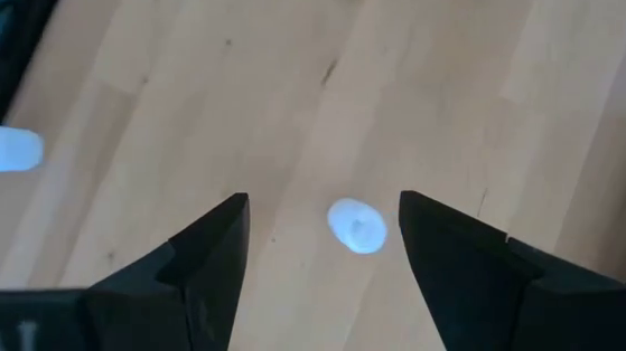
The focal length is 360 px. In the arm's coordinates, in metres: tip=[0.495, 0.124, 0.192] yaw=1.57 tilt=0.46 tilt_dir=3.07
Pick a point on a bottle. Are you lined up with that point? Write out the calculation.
Bottle: at (357, 226)
Where the gripper would land: (297, 192)
Gap right in the image ≈ 0.037 m
Gap up in the image ≈ -0.021 m
Image right, in the arm's axes = (cos(yaw), sin(yaw)) = (cos(1.57), sin(1.57)) = (0.001, 1.000)
Image up, in the arm's axes = (-sin(yaw), cos(yaw)) = (-1.000, 0.001)
Move = gap right × image right + gap up × image up = 0.037 × (0.001, 1.000) + (-0.021) × (-1.000, 0.001) = (0.021, 0.037) m
Target = tip + move = (0.495, 0.124) + (0.021, 0.037) = (0.516, 0.161) m
Length of the move = √(0.021² + 0.037²) = 0.043 m
Lined up (within 0.02 m)? 0.043 ≥ 0.02, so no
